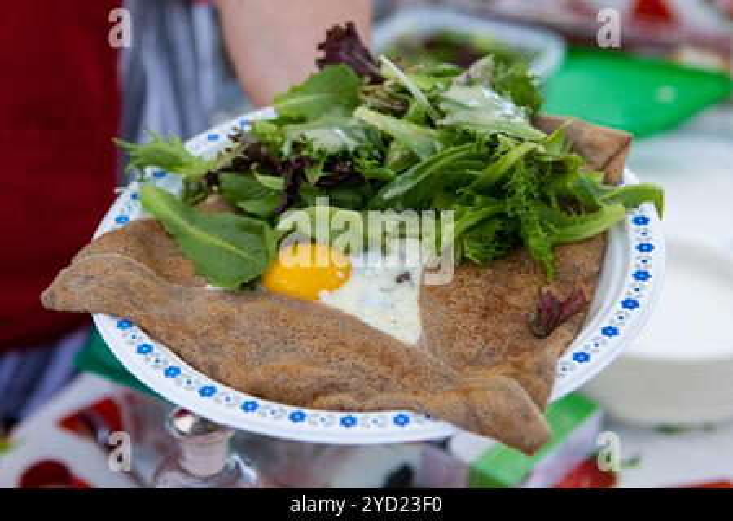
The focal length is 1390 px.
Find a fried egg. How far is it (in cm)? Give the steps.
Location: (355, 282)
Edges: (271, 266), (417, 295)
Size in pixels = sqrt((417 - 271)^2 + (295 - 266)^2) = 149 px
Actual size: about 6.8 cm
Distance = focal length * actual size / size in pixels = 1390 * 6.8 / 149 = 63.4 cm
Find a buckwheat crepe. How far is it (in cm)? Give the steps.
Location: (351, 352)
Edges: (43, 298), (575, 332)
Size in pixels = sqrt((575 - 43)^2 + (332 - 298)^2) = 533 px
Actual size: about 23.2 cm
Distance = focal length * actual size / size in pixels = 1390 * 23.2 / 533 = 60.5 cm
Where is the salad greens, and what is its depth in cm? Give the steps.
Location: (391, 161)
Edges: (132, 166), (655, 186)
Size in pixels = sqrt((655 - 132)^2 + (186 - 166)^2) = 523 px
Actual size: about 24.8 cm
Distance = focal length * actual size / size in pixels = 1390 * 24.8 / 523 = 65.9 cm
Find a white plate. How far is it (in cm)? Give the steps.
Location: (383, 427)
Edges: (119, 359), (652, 305)
Size in pixels = sqrt((652 - 119)^2 + (359 - 305)^2) = 536 px
Actual size: about 22.3 cm
Distance = focal length * actual size / size in pixels = 1390 * 22.3 / 536 = 57.8 cm
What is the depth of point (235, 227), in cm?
65.8
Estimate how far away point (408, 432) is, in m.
0.547
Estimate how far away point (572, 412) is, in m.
0.755
